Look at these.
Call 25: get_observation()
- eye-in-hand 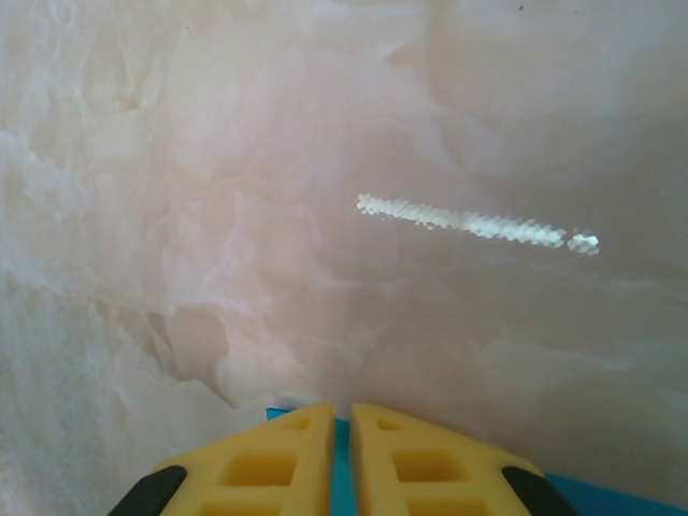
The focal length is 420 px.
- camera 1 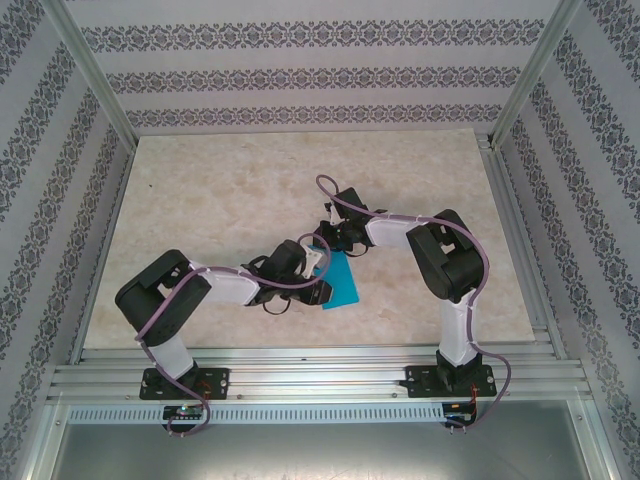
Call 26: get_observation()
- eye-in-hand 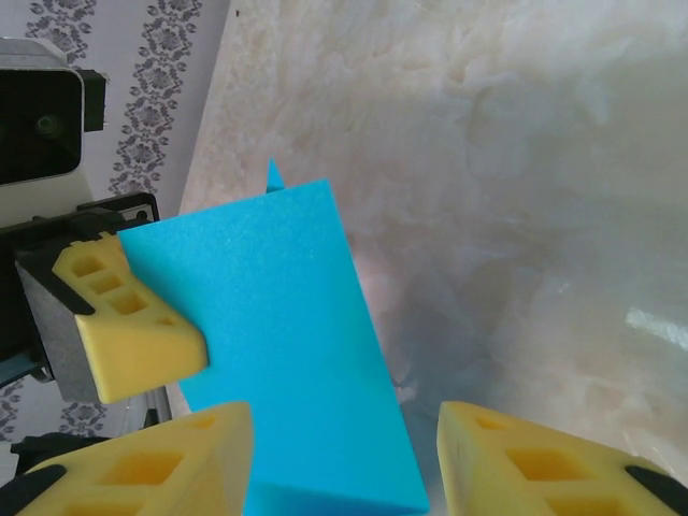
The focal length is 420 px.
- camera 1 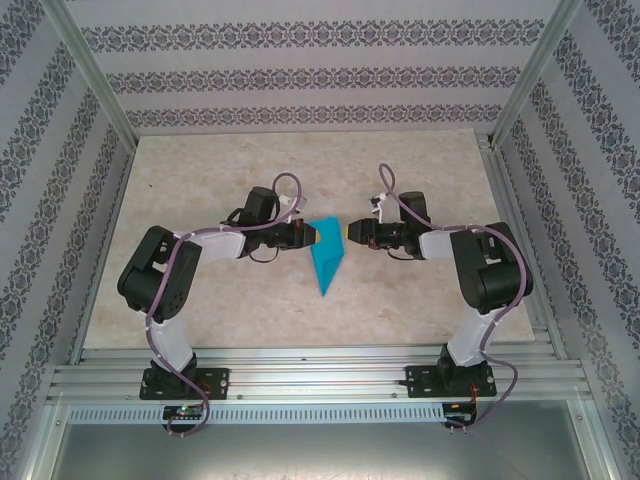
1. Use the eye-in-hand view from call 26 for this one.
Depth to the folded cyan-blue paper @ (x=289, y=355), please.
11.9 centimeters.
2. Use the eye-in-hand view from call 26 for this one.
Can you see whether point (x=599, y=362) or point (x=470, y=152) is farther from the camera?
Point (x=470, y=152).
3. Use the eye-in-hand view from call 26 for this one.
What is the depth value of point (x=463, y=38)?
18.0 centimeters.
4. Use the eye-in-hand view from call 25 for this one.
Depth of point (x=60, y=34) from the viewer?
15.1 centimeters.
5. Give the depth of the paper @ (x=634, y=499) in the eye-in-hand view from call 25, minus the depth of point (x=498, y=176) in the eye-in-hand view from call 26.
-8.8 centimeters.
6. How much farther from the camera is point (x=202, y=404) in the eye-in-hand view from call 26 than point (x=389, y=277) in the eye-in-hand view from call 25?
5.4 centimeters.
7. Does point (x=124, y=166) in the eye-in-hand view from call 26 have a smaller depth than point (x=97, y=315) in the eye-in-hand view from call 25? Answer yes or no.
No.
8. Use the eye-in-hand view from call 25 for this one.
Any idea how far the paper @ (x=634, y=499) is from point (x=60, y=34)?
20.7 centimeters.
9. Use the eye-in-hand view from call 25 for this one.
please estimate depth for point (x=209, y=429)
12.6 centimeters.
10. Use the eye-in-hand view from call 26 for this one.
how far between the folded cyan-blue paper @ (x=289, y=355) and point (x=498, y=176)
9.6 centimeters.
